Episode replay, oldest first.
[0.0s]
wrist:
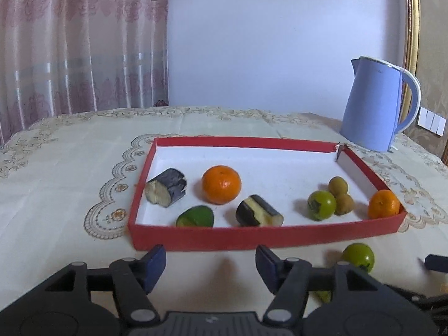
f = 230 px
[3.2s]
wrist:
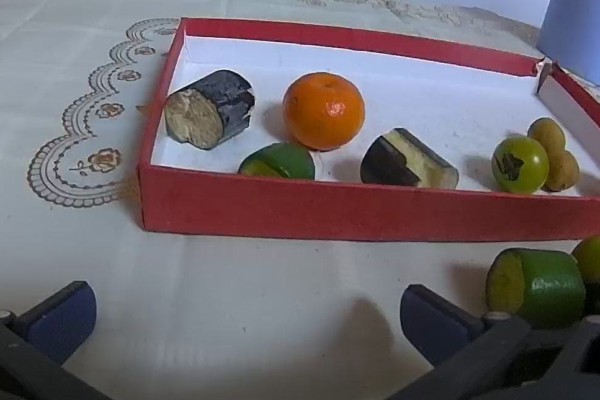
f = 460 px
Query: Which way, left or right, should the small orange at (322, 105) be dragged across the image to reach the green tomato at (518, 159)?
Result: Right.
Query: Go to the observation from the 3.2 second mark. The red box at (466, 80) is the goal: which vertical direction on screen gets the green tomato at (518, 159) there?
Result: Up.
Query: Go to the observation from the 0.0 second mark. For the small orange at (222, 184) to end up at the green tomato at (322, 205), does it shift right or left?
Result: Right.
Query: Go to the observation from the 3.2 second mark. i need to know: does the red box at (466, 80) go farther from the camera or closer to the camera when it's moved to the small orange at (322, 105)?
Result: Closer.
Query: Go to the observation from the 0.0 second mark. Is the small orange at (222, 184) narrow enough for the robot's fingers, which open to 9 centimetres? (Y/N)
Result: Y.
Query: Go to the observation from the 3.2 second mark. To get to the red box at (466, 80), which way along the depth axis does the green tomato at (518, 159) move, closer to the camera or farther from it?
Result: Farther.
